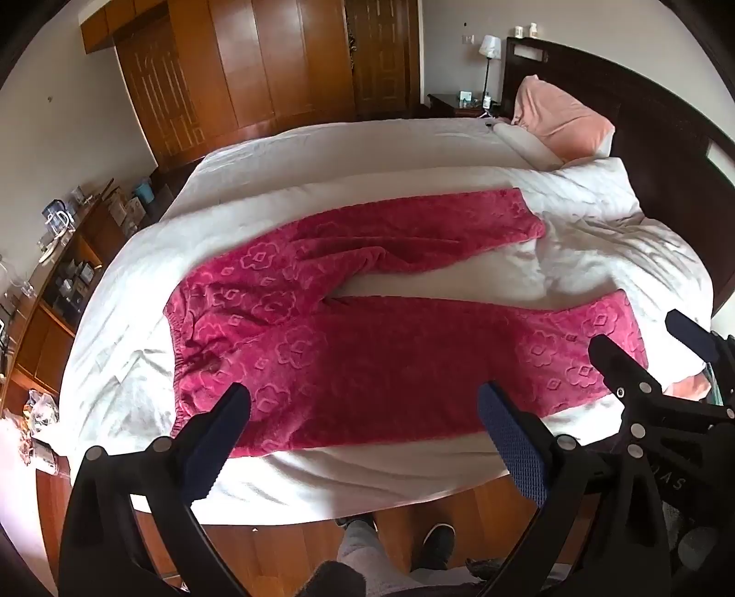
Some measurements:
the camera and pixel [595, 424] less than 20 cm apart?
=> Nope.
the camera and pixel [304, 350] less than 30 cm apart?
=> Nope.
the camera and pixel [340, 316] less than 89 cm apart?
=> Yep.
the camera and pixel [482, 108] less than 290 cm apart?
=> Yep.
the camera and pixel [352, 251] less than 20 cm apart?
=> Nope.
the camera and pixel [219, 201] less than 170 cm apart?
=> Yep.
